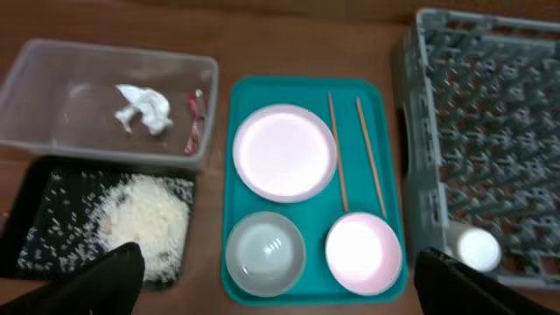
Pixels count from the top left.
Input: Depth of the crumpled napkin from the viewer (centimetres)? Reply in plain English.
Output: Its depth is about 49.9 centimeters.
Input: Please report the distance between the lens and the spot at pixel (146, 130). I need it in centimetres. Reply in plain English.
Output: I'd estimate 52.4 centimeters.
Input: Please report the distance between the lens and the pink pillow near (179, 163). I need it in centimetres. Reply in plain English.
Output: I can't answer that: there isn't a pink pillow in the photo.
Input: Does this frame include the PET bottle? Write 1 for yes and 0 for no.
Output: 0
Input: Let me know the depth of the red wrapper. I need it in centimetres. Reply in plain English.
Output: It's roughly 53.1 centimeters from the lens.
